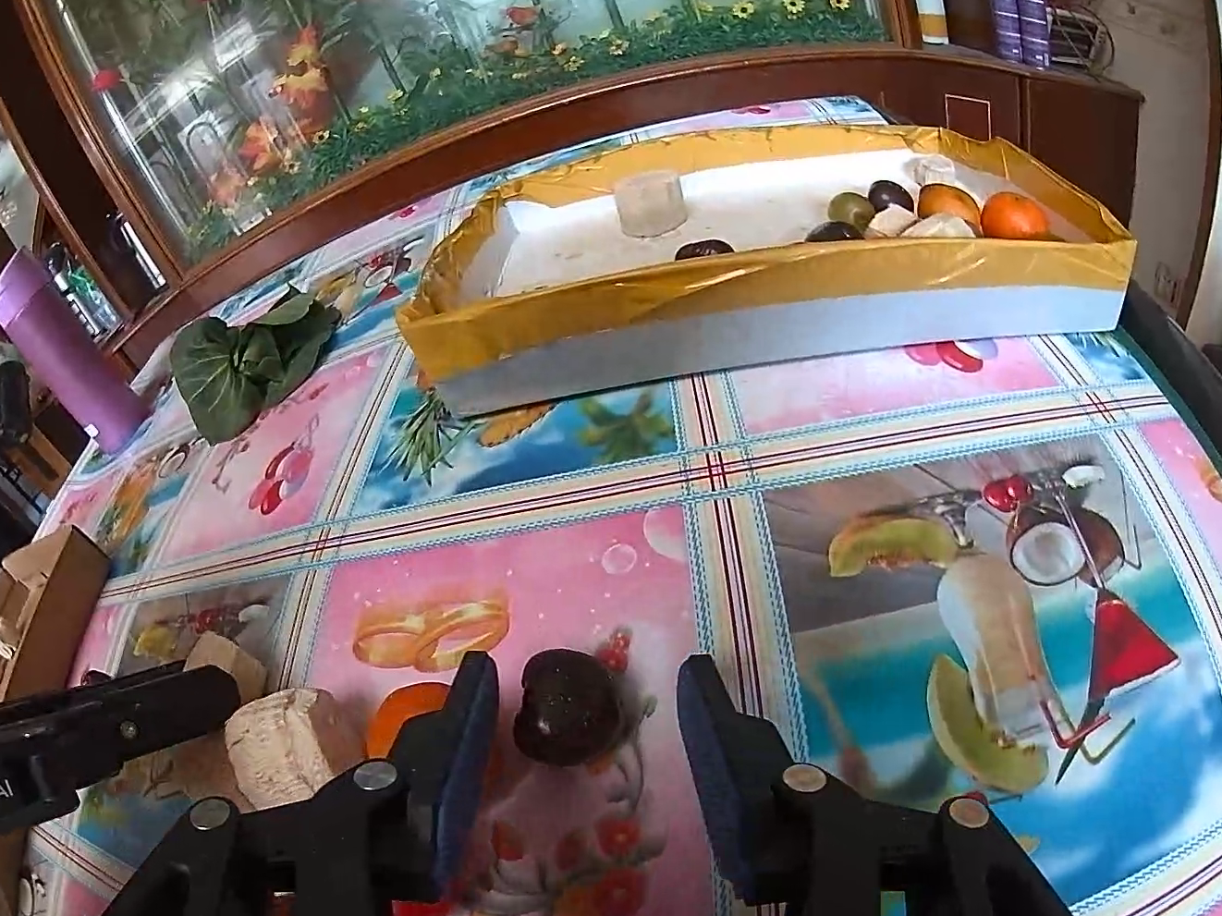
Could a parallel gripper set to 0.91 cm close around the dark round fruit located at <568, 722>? Nope.
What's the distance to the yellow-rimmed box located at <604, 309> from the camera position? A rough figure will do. Estimated at 17 cm.
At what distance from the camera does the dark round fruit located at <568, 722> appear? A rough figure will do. It's about 12 cm away.
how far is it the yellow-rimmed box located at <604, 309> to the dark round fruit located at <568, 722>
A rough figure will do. I get 12 cm.
